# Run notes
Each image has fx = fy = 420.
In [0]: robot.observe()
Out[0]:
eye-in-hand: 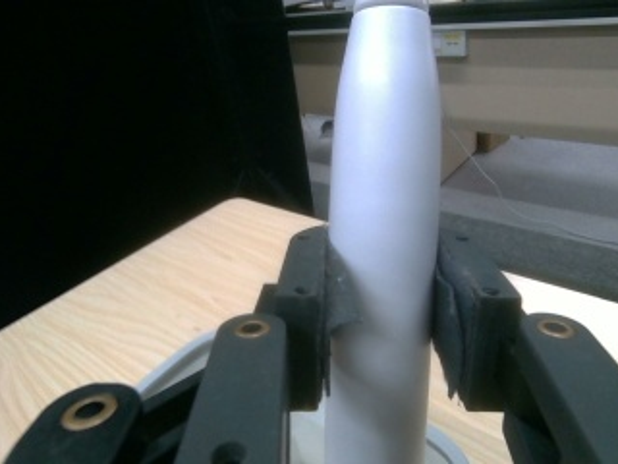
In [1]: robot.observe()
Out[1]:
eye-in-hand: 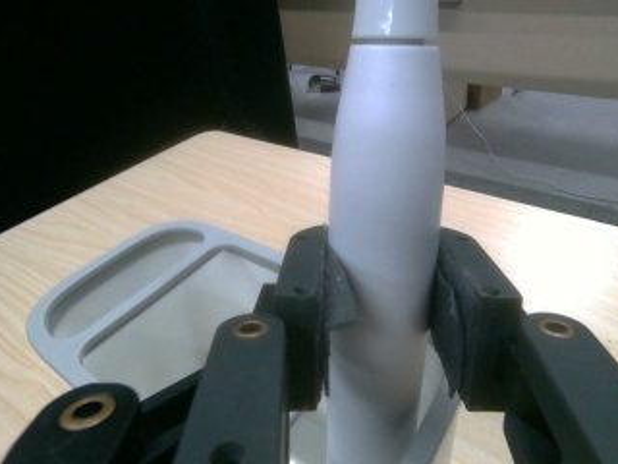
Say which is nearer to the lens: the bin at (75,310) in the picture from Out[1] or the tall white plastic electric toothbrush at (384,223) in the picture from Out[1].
Closer: the tall white plastic electric toothbrush

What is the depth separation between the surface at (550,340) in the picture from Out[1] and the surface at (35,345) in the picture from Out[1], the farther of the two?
The surface at (35,345) in the picture from Out[1] is farther by 8.3 cm.

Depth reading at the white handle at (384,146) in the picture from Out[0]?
8.6 cm.

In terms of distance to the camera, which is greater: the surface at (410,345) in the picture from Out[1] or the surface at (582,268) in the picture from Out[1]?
The surface at (582,268) in the picture from Out[1], it's more distant.

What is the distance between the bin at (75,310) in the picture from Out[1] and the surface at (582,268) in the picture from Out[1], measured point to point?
roughly 30.7 cm

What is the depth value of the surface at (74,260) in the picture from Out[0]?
Depth: 92.6 cm.

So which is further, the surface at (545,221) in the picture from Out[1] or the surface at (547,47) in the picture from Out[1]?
The surface at (547,47) in the picture from Out[1] is the farther one.

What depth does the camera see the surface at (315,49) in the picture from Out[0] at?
The camera is 171.9 cm from the surface at (315,49) in the picture from Out[0].

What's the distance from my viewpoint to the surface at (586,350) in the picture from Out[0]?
About 6.1 cm from the camera.

